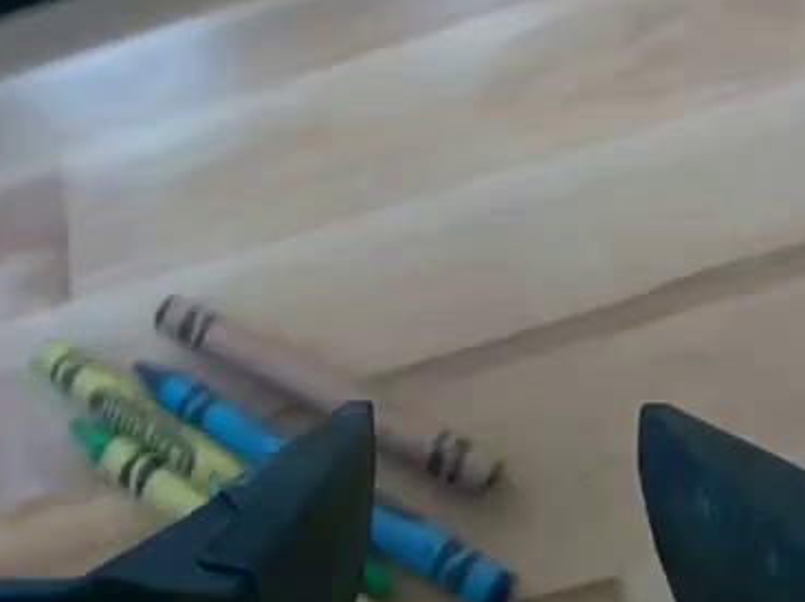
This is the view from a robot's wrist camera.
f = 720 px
Question: If this photo were rotated 180 degrees, which would then sit nearer the bottom edge, the brown crayon at (421, 442) or the blue crayon at (416, 543)?
Answer: The brown crayon.

Question: Passing an item from the spot of the yellow-green crayon at (133, 466) to the spot of the brown crayon at (421, 442), which image direction does it move: right or left?
Answer: Right.

Question: If the yellow-green crayon at (133, 466) slid into the brown crayon at (421, 442), which way would the brown crayon at (421, 442) get knocked from the camera's view, right or left?
Answer: Right.

